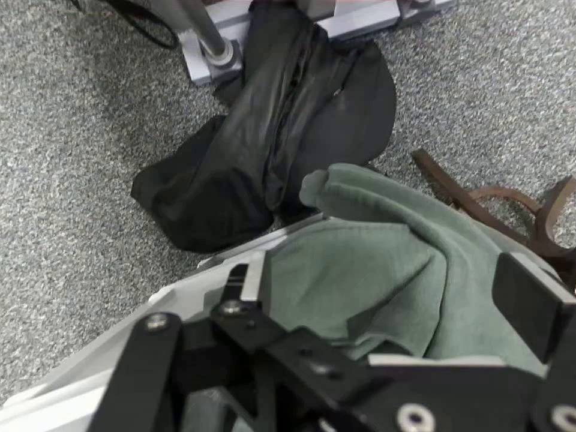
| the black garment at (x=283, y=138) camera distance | 81 centimeters |
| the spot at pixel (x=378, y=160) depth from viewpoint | 99 centimeters |
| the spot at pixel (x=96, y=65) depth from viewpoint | 100 centimeters |
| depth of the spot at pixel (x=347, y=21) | 89 centimeters |
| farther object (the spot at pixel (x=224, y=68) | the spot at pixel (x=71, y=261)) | The spot at pixel (x=71, y=261) |
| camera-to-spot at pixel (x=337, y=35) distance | 89 centimeters |
